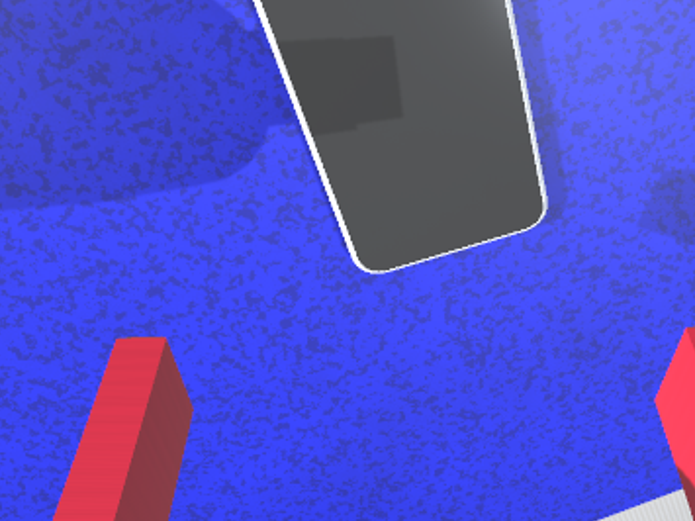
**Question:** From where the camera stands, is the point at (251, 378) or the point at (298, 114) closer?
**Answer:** the point at (298, 114)

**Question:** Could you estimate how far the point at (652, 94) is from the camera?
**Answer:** 22.4cm

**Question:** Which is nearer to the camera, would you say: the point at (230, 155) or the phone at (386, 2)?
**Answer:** the phone at (386, 2)

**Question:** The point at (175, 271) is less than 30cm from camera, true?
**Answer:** yes

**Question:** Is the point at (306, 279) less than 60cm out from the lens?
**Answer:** yes

